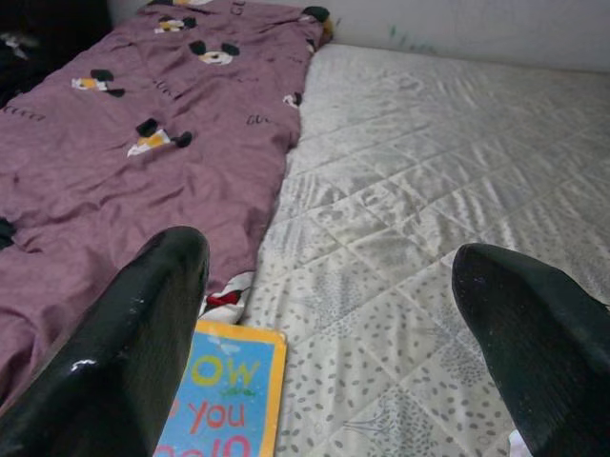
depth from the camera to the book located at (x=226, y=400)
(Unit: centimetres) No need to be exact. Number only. 38
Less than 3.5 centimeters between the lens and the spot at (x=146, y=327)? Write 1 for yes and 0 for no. 0
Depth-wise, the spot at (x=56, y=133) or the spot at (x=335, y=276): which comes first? spot at (x=335, y=276)
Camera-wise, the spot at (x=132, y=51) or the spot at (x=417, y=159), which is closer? spot at (x=417, y=159)
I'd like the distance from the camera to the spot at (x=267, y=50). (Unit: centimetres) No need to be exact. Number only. 109
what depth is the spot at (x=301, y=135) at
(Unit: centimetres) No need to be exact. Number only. 81
